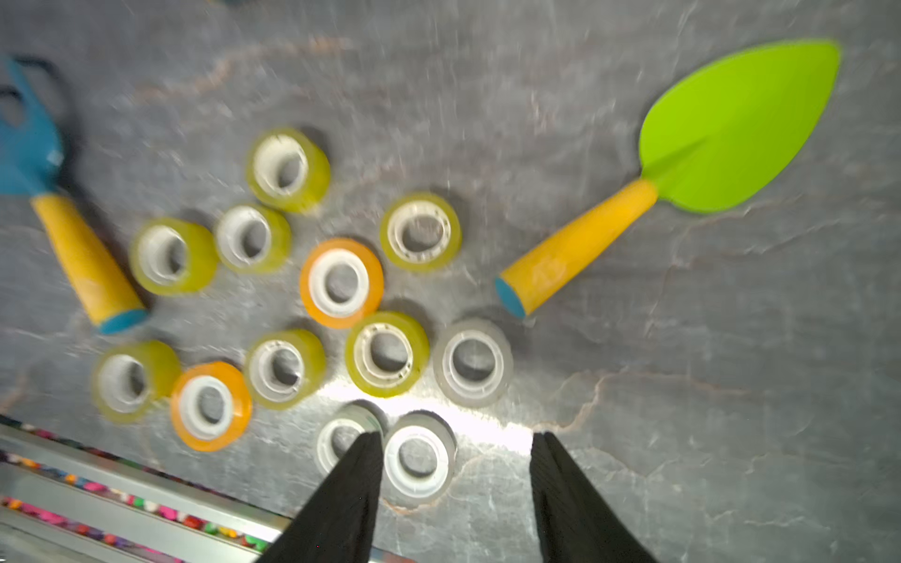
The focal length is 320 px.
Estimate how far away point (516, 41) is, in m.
0.203
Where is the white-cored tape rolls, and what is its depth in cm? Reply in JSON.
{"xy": [421, 346], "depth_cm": 19.4}
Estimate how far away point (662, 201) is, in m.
0.190
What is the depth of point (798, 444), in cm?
17.9
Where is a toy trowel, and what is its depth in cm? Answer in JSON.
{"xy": [731, 126], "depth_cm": 18.1}
